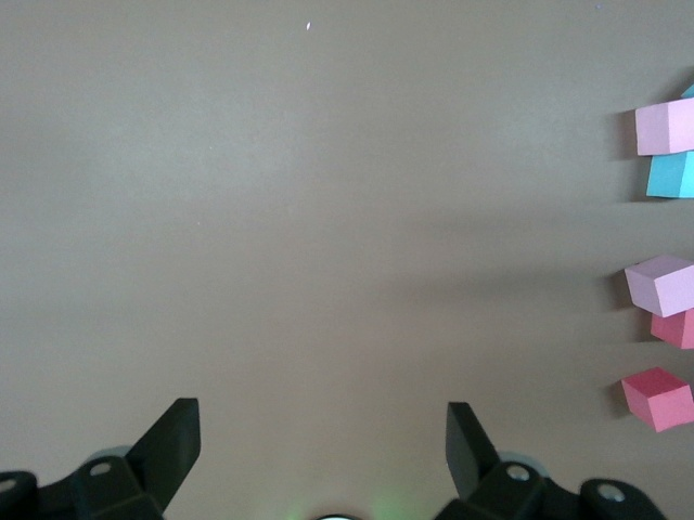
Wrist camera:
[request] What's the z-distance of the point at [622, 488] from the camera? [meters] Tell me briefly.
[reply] The distance from the camera to the point at [622, 488] is 0.102m.
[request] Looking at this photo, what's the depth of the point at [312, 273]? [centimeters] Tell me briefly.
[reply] From the viewpoint of this photo, the point at [312, 273] is 61.6cm away.
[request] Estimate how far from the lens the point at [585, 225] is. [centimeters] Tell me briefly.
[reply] The depth of the point at [585, 225] is 60.4cm.
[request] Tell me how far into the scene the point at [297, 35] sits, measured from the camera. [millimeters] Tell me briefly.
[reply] The range from the camera to the point at [297, 35] is 551mm.
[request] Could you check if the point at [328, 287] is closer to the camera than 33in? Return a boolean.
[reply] true
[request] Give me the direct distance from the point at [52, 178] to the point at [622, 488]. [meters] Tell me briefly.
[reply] The Euclidean distance from the point at [52, 178] to the point at [622, 488] measures 0.709m.
